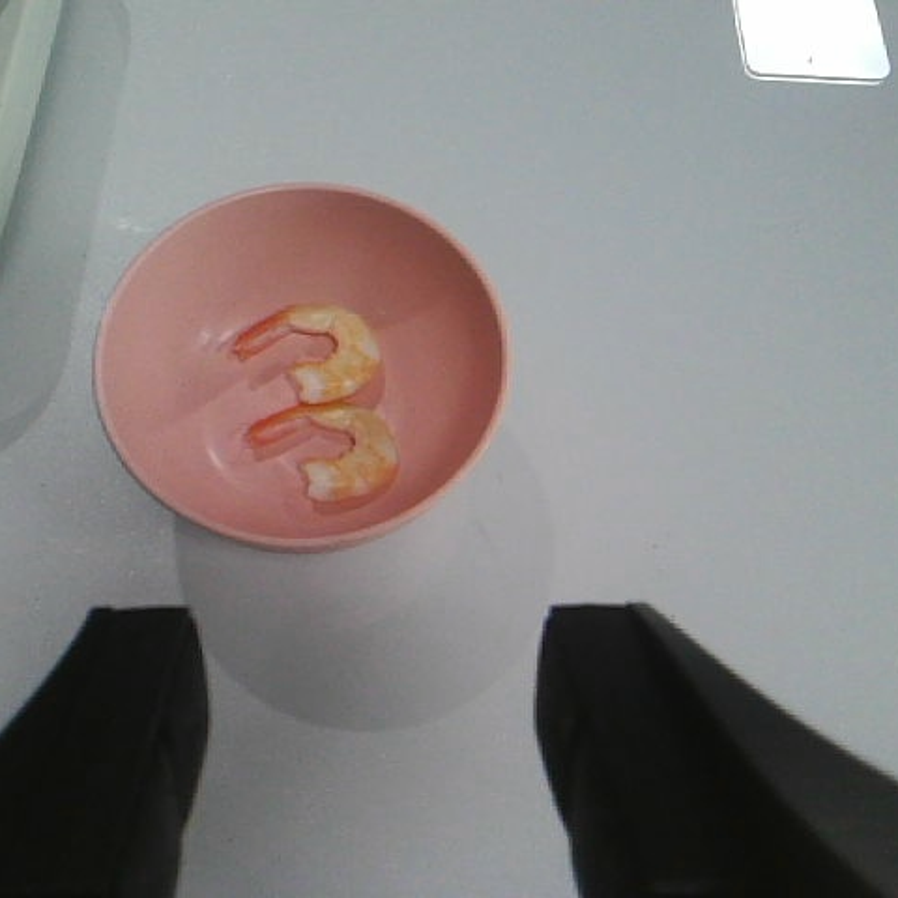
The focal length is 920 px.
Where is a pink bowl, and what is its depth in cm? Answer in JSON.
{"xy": [262, 251], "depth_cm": 34.0}
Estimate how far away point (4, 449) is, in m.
0.349
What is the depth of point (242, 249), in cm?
33.6
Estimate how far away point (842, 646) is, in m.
0.323
